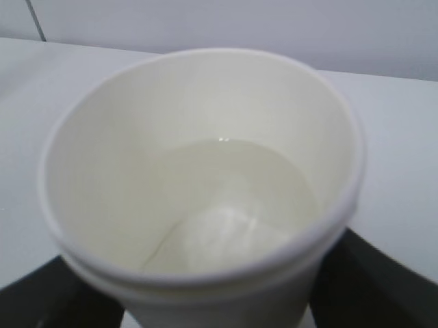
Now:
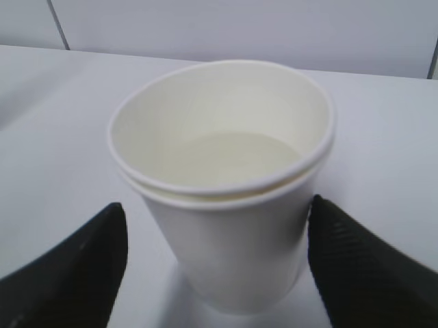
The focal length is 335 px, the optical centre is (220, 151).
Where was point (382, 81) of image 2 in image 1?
[385, 83]
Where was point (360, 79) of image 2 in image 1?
[360, 80]
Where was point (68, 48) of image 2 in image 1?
[44, 39]
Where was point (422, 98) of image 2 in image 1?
[430, 102]
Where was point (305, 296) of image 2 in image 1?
out of view
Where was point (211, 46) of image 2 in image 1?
[198, 40]
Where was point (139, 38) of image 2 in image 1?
[120, 30]
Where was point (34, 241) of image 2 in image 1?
out of view
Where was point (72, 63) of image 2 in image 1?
[46, 56]
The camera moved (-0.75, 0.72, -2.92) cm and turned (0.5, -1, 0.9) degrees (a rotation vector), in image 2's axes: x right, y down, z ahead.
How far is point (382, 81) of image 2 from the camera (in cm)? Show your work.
Match in image 1: (385, 83)
Lens distortion: small
Without the rotation = (385, 83) rotated by (-0.5, 1, -0.9) degrees = (391, 83)
Disparity in x = 391 - 382 = 9 px, too small to triangulate
Estimated depth ≈ 27.7 cm
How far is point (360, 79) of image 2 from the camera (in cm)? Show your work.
Match in image 1: (360, 80)
Lens distortion: small
Without the rotation = (360, 80) rotated by (-0.5, 1, -0.9) degrees = (366, 80)
Disparity in x = 366 - 360 = 6 px, too small to triangulate
Estimated depth ≈ 28.2 cm
